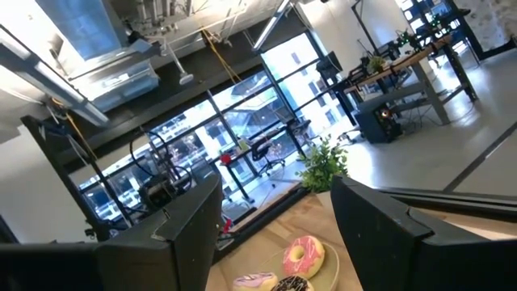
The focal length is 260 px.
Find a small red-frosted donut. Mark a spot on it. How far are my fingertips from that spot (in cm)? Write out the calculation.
Where the fingertips would meet: at (282, 188), depth ≈ 10.9 cm
Small red-frosted donut: at (304, 255), depth ≈ 45.5 cm
Ahead = object depth - fingertip depth = 45.5 - 10.9 = 34.6 cm
Right of the fingertips ≈ 7.1 cm
Down from the fingertips ≈ 17.5 cm
Total distance = √(ahead² + right² + down²) = √(34.6² + 7.1² + 17.5²) = 39.4 cm
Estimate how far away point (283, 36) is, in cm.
484.8
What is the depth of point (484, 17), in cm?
352.5
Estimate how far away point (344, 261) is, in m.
0.438
